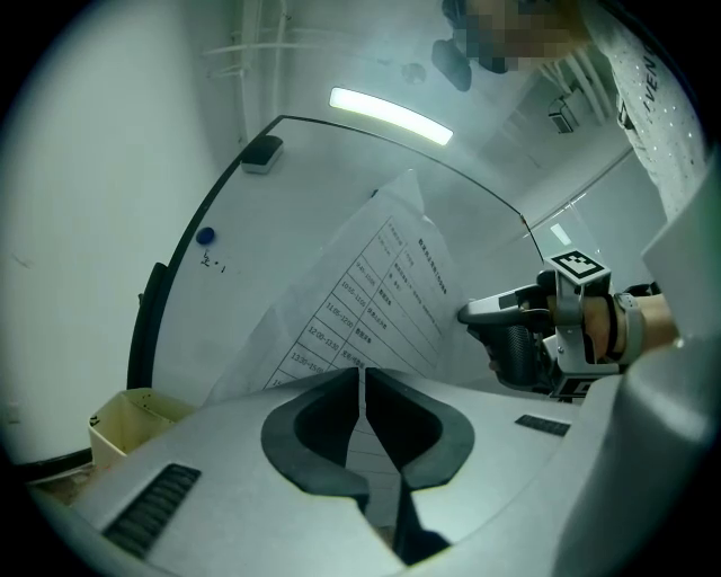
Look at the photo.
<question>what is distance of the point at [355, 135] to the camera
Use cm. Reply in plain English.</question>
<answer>The range from the camera to the point at [355, 135] is 45.3 cm.</answer>
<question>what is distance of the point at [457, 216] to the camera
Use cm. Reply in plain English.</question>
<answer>The range from the camera to the point at [457, 216] is 41.9 cm.</answer>
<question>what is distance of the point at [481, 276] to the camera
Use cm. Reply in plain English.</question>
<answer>The range from the camera to the point at [481, 276] is 35.5 cm.</answer>
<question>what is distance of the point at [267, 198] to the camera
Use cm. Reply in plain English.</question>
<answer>The range from the camera to the point at [267, 198] is 26.8 cm.</answer>
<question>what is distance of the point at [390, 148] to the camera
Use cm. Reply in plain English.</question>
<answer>The range from the camera to the point at [390, 148] is 47.6 cm.</answer>
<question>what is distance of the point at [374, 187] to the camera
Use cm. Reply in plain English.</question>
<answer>The range from the camera to the point at [374, 187] is 35.7 cm.</answer>
